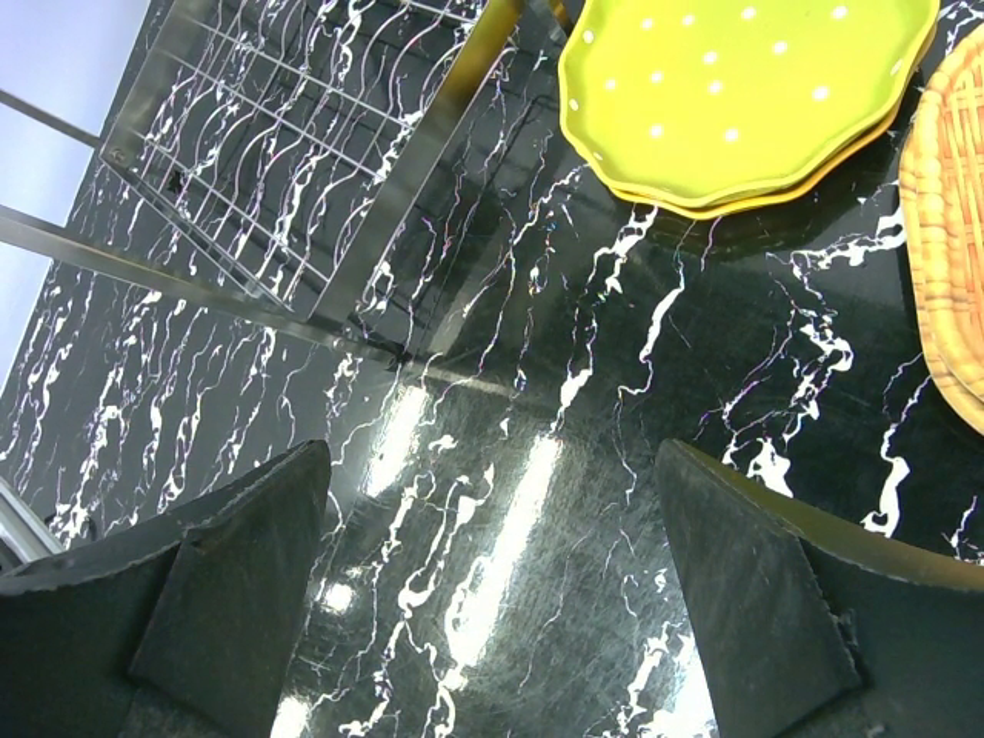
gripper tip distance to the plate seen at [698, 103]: 28.7 cm
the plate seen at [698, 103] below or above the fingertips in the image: above
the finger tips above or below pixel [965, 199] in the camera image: below
